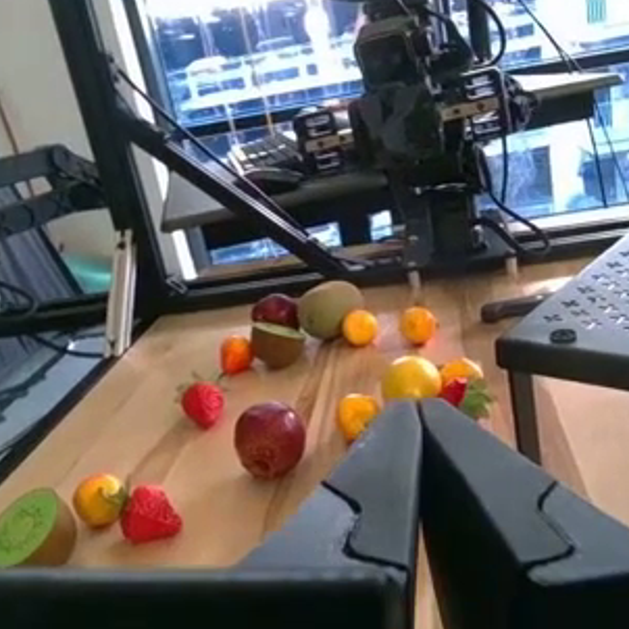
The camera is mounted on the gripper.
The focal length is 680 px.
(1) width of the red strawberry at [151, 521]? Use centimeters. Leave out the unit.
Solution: 3.2
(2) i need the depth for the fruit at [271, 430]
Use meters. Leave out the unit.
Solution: 0.428
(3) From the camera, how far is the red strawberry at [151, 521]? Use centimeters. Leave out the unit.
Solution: 39.4
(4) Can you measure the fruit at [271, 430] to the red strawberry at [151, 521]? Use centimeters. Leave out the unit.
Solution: 8.9
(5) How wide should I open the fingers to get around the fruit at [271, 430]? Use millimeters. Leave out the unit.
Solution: 45
